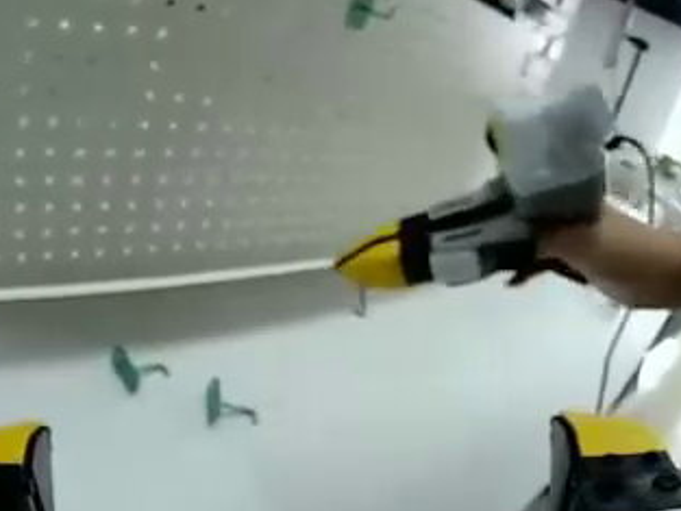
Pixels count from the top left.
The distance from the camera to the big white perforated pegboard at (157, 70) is 31.7 cm.
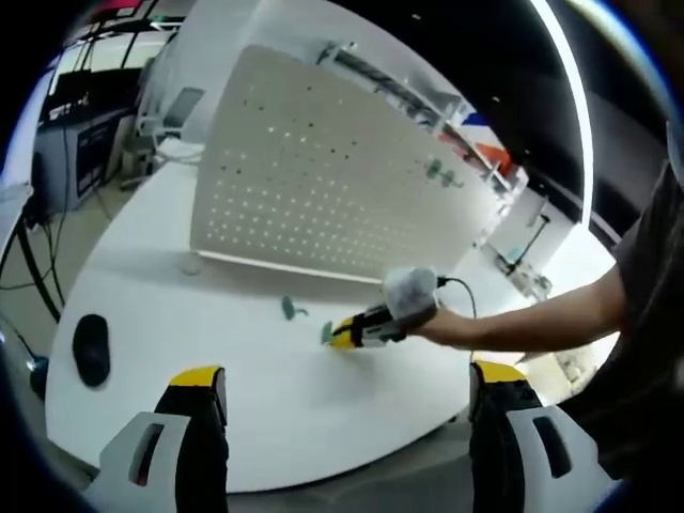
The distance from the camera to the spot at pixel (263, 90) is 23.1 cm.
